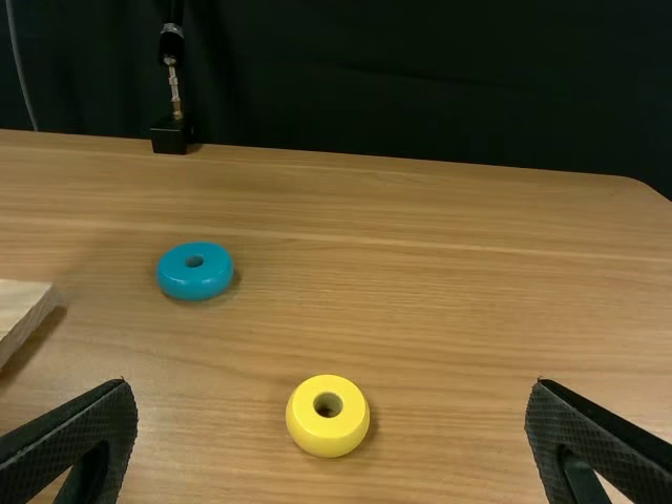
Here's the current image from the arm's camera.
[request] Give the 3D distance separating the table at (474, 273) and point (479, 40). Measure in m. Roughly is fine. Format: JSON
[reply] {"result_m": 0.41}
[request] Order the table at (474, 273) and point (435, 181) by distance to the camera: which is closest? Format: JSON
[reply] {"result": "table at (474, 273)"}
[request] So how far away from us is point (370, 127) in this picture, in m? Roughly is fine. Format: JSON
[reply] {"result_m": 0.69}
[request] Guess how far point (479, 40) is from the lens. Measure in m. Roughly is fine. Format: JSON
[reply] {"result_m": 0.61}
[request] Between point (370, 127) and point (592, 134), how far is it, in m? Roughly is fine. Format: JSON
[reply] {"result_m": 0.37}
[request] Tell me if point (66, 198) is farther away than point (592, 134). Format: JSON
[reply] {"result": false}
